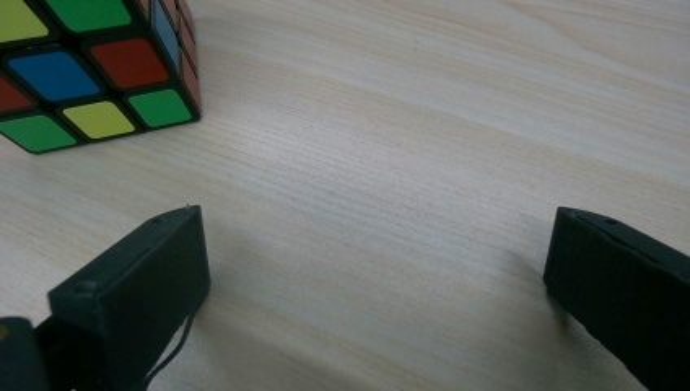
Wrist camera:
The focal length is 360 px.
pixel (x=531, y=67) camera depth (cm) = 13.5
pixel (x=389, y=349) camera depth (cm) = 9.0
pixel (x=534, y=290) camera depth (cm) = 9.7
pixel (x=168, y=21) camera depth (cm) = 10.4
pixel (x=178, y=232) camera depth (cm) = 7.0
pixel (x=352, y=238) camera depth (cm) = 10.3
